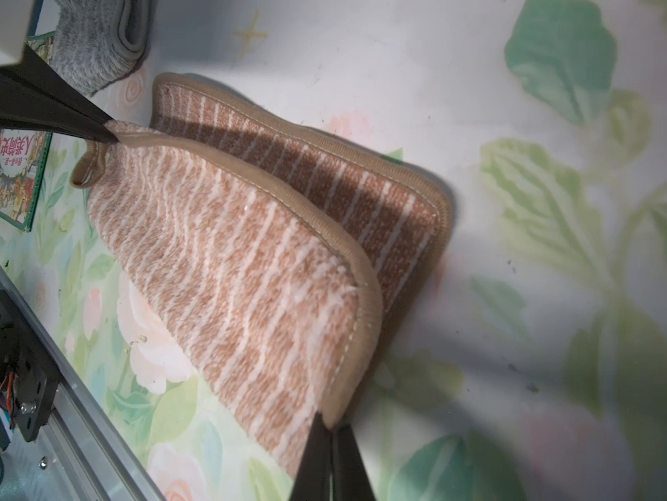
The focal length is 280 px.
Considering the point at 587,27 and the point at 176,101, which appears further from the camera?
the point at 176,101

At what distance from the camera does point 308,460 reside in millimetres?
69

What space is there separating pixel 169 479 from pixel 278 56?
26.0cm

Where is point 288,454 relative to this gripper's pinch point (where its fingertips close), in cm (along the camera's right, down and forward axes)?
(-1.8, 3.6, 3.6)

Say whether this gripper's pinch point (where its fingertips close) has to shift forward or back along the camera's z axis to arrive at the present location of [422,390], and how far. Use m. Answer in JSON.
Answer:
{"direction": "forward", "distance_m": 0.023}

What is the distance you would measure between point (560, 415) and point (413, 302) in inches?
2.31

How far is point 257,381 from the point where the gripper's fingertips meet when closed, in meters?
0.061

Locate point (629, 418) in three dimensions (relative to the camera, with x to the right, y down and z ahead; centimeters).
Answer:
(9.3, 4.9, 9.0)

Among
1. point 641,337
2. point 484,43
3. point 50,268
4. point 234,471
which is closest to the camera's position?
point 641,337

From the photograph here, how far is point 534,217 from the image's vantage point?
0.108m

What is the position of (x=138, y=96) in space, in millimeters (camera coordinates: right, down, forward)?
(-170, -125, 242)

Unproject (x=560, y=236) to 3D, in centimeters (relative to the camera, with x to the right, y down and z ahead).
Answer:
(8.1, -0.5, 10.4)

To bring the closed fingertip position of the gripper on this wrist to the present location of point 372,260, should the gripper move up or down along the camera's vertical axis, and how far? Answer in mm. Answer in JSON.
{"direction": "up", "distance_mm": 49}

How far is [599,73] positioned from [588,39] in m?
0.013

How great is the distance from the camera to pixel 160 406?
0.187 meters

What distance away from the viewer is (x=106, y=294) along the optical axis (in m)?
0.232

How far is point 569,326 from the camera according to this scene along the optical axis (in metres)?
0.099

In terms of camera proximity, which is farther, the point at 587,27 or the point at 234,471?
the point at 234,471

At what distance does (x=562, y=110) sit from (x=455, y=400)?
109 mm

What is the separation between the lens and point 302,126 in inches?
6.23

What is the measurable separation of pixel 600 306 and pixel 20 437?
0.480 m

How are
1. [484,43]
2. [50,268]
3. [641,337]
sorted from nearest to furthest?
[641,337], [484,43], [50,268]

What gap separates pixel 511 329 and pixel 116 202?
269 millimetres

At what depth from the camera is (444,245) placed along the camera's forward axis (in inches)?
4.70

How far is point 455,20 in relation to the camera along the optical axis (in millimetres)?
129

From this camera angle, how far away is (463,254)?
116 millimetres

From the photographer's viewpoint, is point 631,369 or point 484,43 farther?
point 484,43
